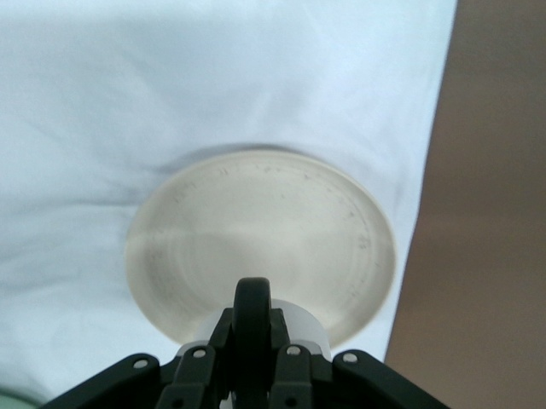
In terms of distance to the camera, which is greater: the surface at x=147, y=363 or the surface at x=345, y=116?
The surface at x=345, y=116.
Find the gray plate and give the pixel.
x=281, y=230
